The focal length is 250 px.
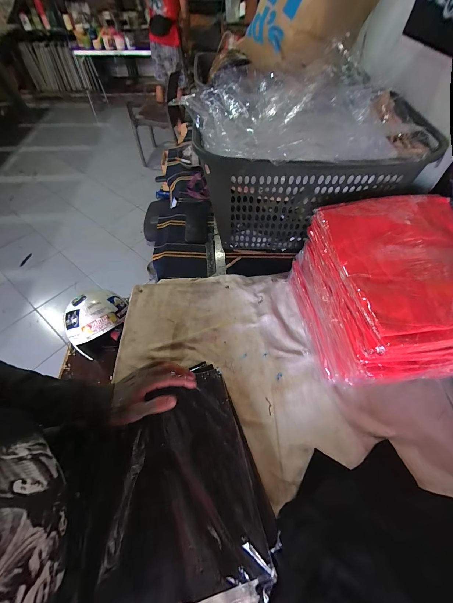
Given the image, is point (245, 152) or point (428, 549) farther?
point (245, 152)

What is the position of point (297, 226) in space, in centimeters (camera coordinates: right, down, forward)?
(19.5, -20.8, 68.1)

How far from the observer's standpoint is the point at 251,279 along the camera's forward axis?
69.0 centimetres

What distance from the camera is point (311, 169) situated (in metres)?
0.532

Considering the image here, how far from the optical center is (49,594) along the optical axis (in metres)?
0.257

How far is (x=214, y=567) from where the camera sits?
34.3 cm

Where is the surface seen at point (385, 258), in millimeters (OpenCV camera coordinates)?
(261, -70, 406)

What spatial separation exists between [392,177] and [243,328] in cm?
47.8

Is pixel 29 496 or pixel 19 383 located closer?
pixel 29 496

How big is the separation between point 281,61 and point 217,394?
2.833 ft

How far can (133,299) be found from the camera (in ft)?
2.155

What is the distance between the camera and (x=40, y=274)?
5.733ft

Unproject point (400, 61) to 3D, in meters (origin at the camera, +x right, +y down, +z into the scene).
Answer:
(0.460, -0.637, 0.656)

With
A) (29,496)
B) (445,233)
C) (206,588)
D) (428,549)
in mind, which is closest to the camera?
(29,496)

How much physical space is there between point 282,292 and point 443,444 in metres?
0.441

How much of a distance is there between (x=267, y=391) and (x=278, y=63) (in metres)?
0.847

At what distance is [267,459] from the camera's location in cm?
46.8

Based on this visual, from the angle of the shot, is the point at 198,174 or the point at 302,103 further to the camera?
the point at 198,174

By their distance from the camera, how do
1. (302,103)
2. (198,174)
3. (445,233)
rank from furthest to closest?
(198,174), (302,103), (445,233)

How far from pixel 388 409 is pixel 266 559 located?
1.155 ft

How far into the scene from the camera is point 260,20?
1.953ft

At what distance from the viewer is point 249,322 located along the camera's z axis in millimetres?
618

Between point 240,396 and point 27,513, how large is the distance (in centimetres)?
36.4
